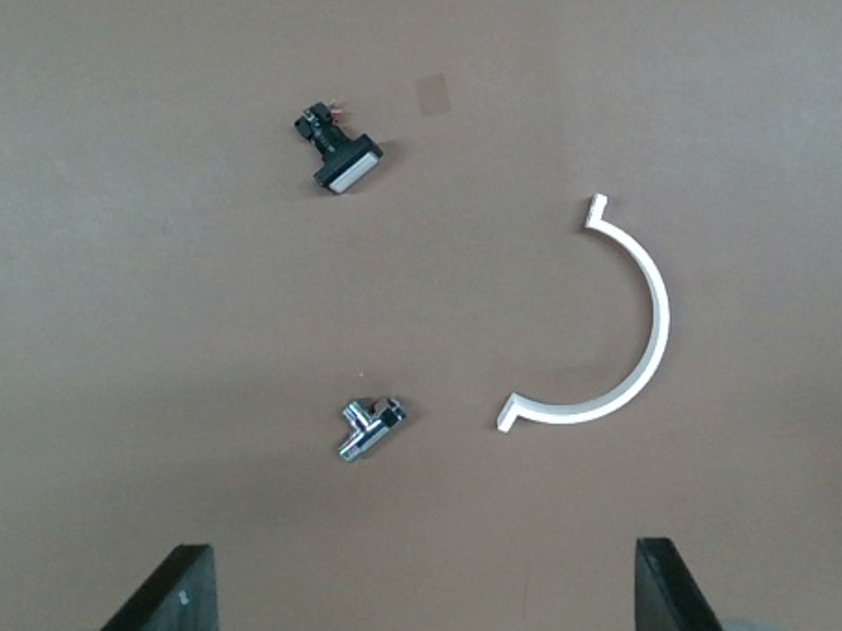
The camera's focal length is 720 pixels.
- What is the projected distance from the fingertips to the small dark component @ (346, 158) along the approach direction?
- 38.1 cm.
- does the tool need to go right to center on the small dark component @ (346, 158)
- No.
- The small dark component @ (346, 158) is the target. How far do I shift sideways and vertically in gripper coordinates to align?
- Left: 8.5 cm / up: 12.5 cm.
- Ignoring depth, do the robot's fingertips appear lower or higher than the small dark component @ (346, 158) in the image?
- Lower.
